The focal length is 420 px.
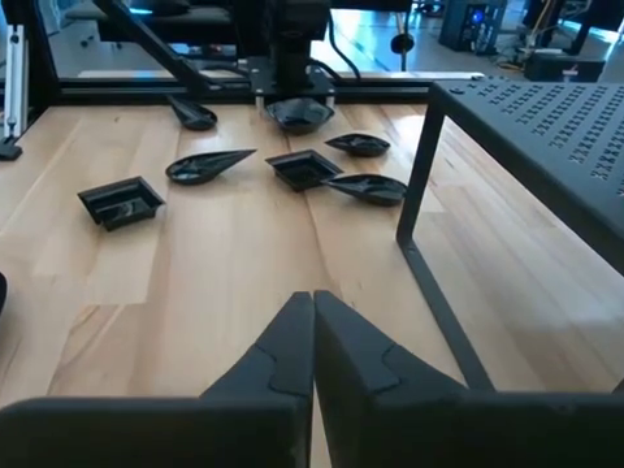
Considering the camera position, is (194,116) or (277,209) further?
(194,116)

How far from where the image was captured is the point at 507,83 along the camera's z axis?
0.308 m

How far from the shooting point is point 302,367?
66mm

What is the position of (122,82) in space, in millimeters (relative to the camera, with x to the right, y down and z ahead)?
(-289, -232, 620)

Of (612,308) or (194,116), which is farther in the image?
(194,116)

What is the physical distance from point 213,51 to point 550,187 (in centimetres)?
87.3

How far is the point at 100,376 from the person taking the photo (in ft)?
0.790

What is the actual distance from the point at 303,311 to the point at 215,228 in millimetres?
294

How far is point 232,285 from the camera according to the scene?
31.5cm

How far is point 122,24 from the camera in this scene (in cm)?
54.1

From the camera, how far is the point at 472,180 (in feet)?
1.587

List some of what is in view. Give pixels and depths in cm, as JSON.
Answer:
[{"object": "plates", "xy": [122, 202], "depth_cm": 37.2}]

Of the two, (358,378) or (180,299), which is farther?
(180,299)

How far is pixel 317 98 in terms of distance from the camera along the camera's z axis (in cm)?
62.0

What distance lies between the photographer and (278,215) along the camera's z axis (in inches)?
15.64

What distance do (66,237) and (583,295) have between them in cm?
42.0

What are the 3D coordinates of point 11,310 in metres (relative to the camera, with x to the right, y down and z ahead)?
(-0.210, 0.053, 0.273)

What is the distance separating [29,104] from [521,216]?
625mm
